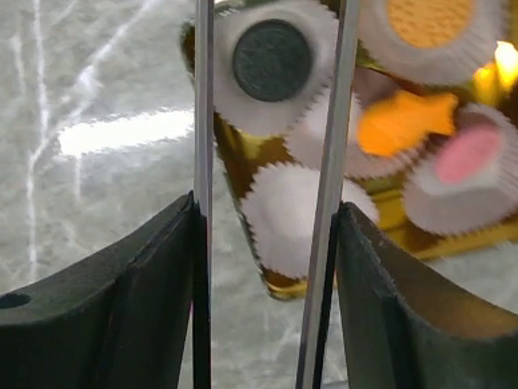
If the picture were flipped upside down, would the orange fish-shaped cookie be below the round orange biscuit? No
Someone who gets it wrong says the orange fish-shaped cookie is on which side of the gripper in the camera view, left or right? Left
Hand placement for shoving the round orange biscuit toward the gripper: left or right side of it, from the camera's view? Right
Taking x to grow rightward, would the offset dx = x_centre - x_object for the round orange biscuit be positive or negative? Negative
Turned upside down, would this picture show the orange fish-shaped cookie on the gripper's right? No
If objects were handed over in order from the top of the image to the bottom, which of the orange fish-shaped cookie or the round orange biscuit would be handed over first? The round orange biscuit
